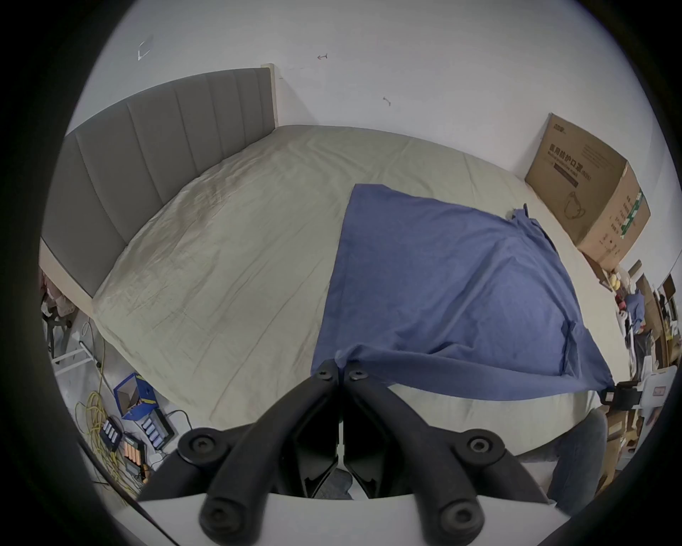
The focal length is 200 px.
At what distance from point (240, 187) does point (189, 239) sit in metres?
0.199

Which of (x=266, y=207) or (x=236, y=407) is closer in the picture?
(x=236, y=407)

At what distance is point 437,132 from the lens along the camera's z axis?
80.6 centimetres

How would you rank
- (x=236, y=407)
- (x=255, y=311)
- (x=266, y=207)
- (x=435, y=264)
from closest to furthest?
(x=236, y=407), (x=255, y=311), (x=435, y=264), (x=266, y=207)

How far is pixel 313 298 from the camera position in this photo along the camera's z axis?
26.6 cm

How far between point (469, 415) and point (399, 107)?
1.170 metres

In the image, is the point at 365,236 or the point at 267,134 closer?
the point at 365,236

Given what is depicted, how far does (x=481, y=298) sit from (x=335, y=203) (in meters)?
0.326

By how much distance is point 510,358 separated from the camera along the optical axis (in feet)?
0.683

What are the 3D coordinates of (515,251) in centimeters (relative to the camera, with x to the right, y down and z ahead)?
(39.2, -5.1, 34.2)

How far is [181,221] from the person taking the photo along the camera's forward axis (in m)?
0.359

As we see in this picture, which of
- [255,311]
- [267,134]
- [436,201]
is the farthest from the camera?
[267,134]

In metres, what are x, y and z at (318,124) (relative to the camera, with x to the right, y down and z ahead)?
(-0.124, -0.811, 0.903)

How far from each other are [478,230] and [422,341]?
30.6 cm

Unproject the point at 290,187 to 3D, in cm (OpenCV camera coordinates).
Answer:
(-11.9, -20.4, 43.7)

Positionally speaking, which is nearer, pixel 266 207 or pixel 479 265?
pixel 479 265

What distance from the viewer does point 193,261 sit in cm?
29.2

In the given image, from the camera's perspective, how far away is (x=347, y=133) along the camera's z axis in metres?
0.768

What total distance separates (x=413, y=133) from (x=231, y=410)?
1225mm

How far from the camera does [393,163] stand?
562 millimetres

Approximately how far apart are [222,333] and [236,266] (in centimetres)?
11.1

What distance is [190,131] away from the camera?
40.0 cm

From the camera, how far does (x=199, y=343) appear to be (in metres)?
0.212
